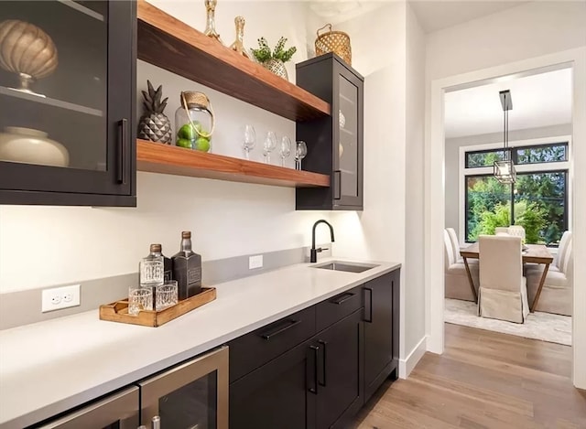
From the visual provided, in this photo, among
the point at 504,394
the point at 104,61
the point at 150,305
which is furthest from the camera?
the point at 504,394

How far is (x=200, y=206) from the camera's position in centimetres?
174

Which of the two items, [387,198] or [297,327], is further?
[387,198]

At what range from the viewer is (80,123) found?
96 centimetres

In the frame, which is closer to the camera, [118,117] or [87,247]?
[118,117]

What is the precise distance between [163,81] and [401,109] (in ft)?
5.95

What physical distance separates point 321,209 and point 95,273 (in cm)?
150

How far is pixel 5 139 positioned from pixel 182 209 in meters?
0.86

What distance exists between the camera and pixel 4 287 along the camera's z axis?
107 cm

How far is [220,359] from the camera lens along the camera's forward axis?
3.32ft

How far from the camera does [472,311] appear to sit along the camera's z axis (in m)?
4.14

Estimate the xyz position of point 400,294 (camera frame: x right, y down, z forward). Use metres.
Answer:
(0.86, 0.65, 2.54)

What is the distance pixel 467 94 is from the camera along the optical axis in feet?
14.1

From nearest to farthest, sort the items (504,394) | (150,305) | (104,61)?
(104,61) → (150,305) → (504,394)

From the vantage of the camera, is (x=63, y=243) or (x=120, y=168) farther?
(x=63, y=243)

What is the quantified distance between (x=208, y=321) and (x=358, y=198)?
178cm

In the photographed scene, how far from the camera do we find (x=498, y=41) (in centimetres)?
274

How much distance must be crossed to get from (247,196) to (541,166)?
20.7 ft

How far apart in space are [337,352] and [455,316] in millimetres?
2932

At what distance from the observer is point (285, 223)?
7.87ft

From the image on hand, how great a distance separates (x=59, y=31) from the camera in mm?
944

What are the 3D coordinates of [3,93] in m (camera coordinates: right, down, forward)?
(-0.76, -0.31, 0.82)

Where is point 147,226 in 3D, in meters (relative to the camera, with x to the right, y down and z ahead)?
(-0.69, 0.06, 1.49)
